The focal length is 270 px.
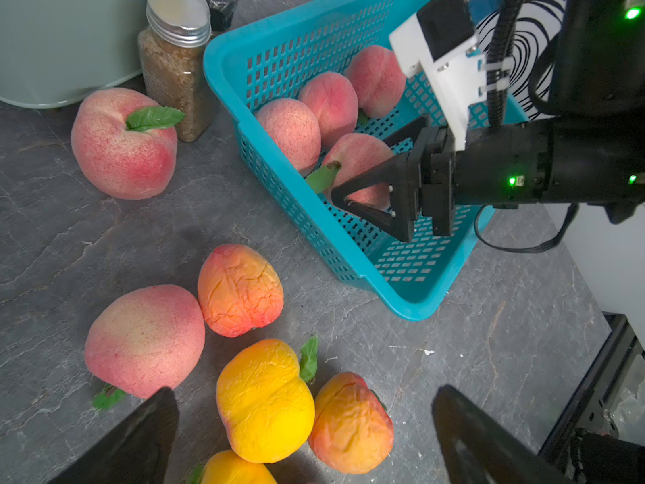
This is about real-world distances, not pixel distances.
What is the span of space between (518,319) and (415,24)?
1.381 ft

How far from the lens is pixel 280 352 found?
8.21 inches

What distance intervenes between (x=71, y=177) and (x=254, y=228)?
166 millimetres

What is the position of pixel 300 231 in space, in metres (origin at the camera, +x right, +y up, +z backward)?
(-0.026, 0.011, -0.309)

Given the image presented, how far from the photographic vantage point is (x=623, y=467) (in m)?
0.353

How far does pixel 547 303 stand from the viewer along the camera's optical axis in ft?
1.559

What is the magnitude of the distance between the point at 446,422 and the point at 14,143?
0.350 metres

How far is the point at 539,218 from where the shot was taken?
535 millimetres

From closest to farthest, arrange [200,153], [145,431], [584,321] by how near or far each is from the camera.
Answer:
[145,431], [200,153], [584,321]

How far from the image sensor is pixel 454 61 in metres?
0.188

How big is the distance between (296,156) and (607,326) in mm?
649

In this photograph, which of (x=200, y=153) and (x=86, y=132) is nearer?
(x=86, y=132)

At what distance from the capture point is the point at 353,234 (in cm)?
33.8

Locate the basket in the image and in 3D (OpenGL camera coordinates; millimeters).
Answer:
(215, 63), at (-79, 123, -196)

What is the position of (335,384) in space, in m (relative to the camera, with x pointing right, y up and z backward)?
(0.011, -0.120, -0.244)

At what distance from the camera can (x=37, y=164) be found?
0.706ft

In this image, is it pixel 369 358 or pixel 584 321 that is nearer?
pixel 369 358

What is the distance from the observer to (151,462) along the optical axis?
0.076 m
